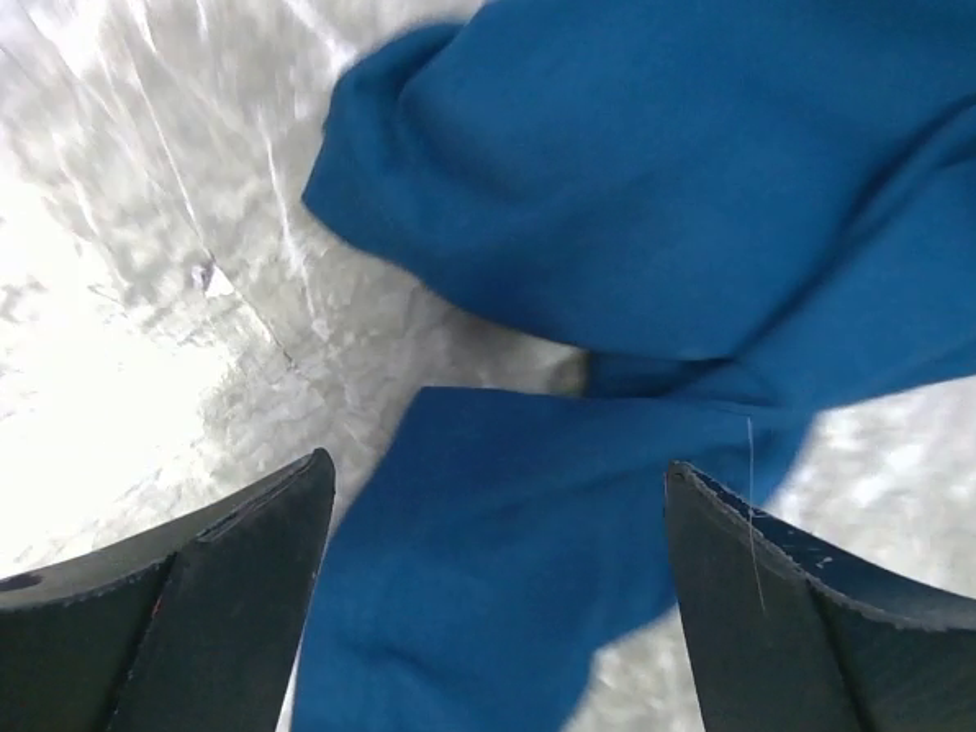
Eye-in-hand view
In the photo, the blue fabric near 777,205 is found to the right of the gripper.
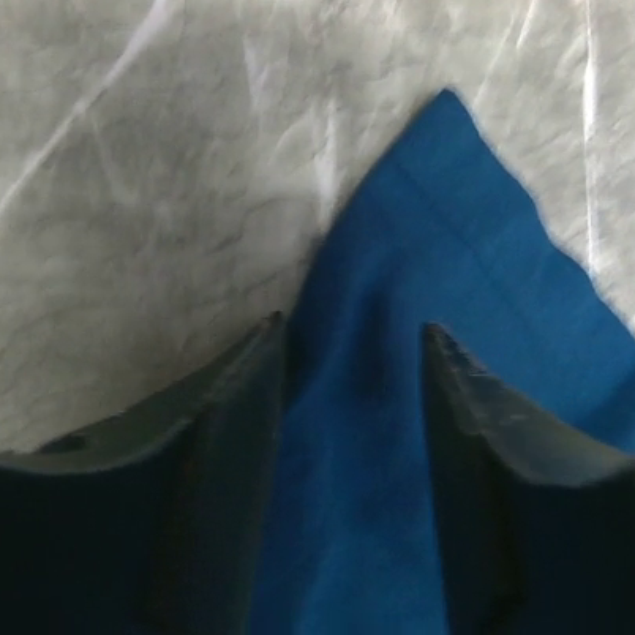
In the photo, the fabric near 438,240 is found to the right of the gripper.
